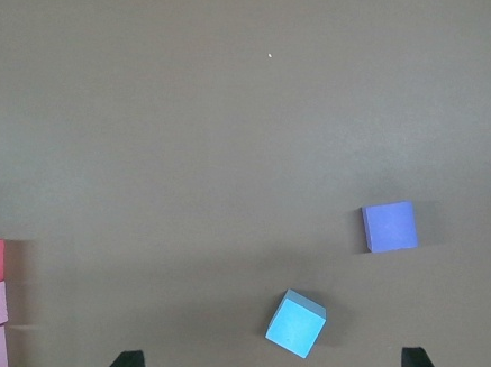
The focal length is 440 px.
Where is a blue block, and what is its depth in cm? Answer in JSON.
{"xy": [298, 320], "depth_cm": 56.6}
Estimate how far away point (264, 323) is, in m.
0.63
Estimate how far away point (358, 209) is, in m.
0.62
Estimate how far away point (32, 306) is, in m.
0.64
